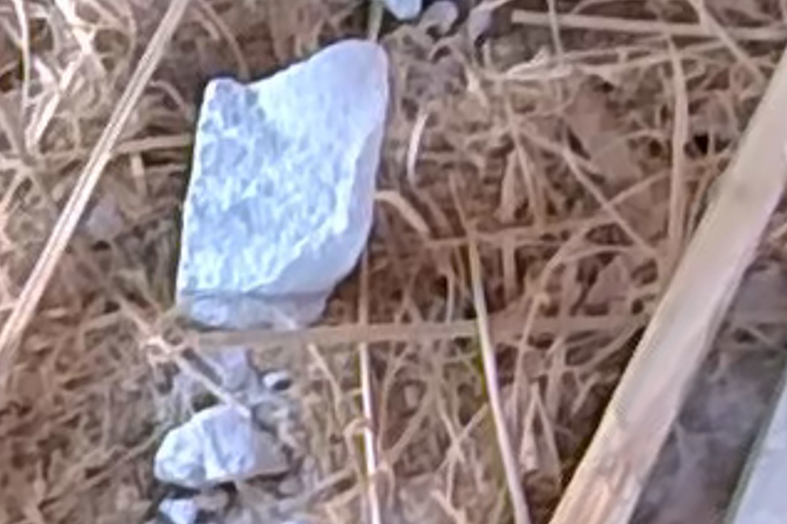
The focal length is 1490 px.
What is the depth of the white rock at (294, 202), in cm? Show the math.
Opposite edges: (330, 44), (291, 327)
Actual size ≈ 11.5 cm
Size in pixels = √((330 - 291)² + (327 - 44)²) = 286 px
Depth = focal length · actual size / size in pixels = 1490 · 11.5 / 286 = 59.9 cm
